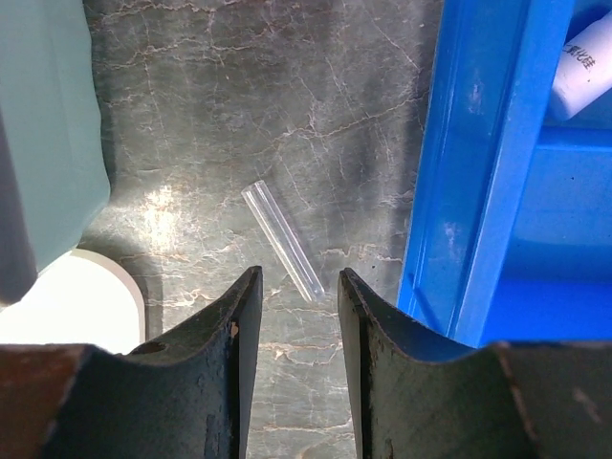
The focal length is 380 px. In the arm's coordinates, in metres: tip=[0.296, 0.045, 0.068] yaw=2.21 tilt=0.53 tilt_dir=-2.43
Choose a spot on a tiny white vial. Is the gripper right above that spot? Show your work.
Tiny white vial: at (583, 76)
Where the gripper would land: (303, 227)
Error right in the picture ≈ 0.108 m
Error up in the picture ≈ 0.074 m
Picture right, in the arm's axes = (cos(yaw), sin(yaw)) = (cos(2.21), sin(2.21)) = (-0.597, 0.803)
Picture up, in the arm's axes = (-sin(yaw), cos(yaw)) = (-0.803, -0.597)
Move = error right × picture right + error up × picture up = 0.108 × (-0.597, 0.803) + 0.074 × (-0.803, -0.597) = (-0.124, 0.043) m
Goal = tip + move = (0.296, 0.045) + (-0.124, 0.043) = (0.172, 0.088) m
Length of the move = √((-0.124)² + 0.043²) = 0.131 m
Lined up (within 0.02 m)? 0.131 ≥ 0.02, so no
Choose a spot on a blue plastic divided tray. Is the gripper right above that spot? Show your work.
Blue plastic divided tray: at (500, 182)
Where the gripper would land: (303, 227)
Error right in the picture ≈ 0.058 m
Error up in the picture ≈ 0.045 m
Picture right, in the arm's axes = (cos(yaw), sin(yaw)) = (cos(2.21), sin(2.21)) = (-0.597, 0.803)
Picture up, in the arm's axes = (-sin(yaw), cos(yaw)) = (-0.803, -0.597)
Move = error right × picture right + error up × picture up = 0.058 × (-0.597, 0.803) + 0.045 × (-0.803, -0.597) = (-0.071, 0.020) m
Goal = tip + move = (0.296, 0.045) + (-0.071, 0.020) = (0.225, 0.065) m
Length of the move = √((-0.071)² + 0.020²) = 0.074 m
Lined up (within 0.02 m)? 0.074 ≥ 0.02, so no
